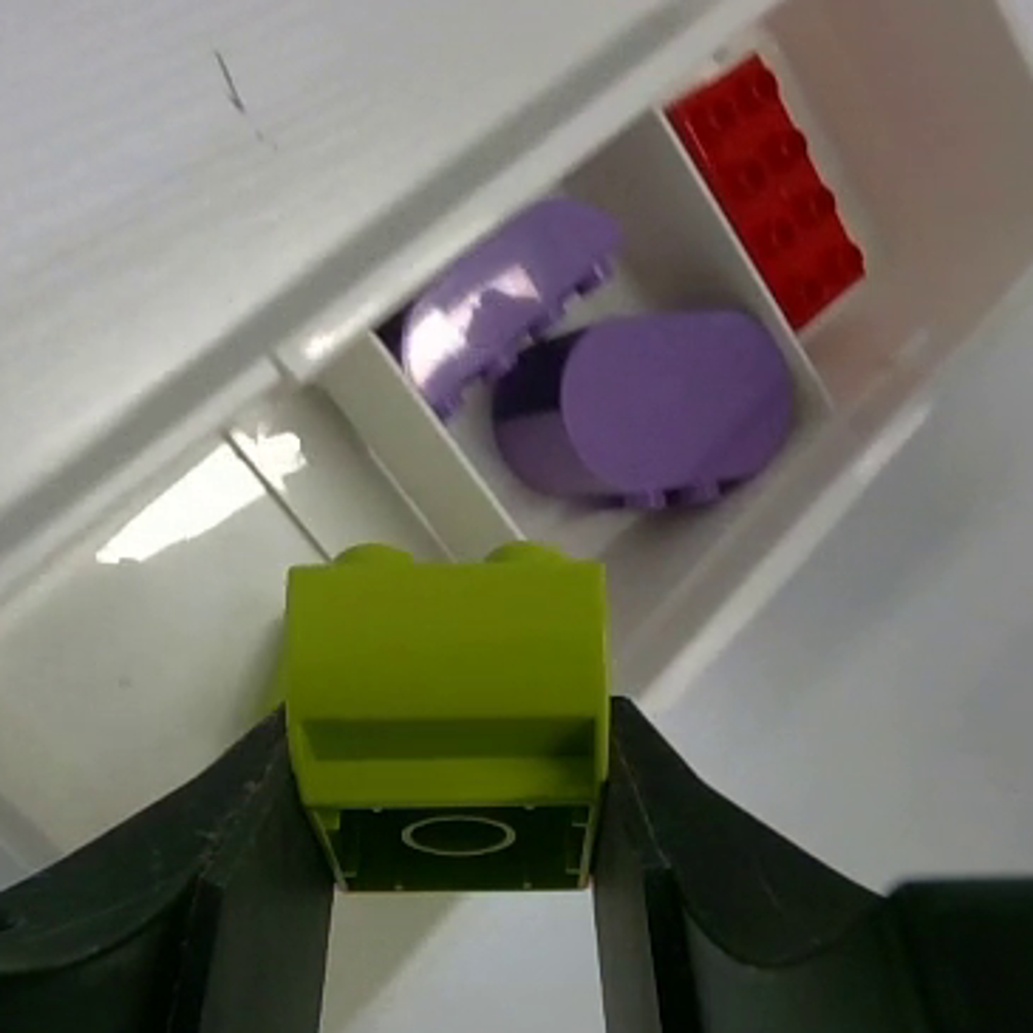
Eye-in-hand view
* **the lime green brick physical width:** 0.032 meters
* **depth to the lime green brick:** 0.111 meters
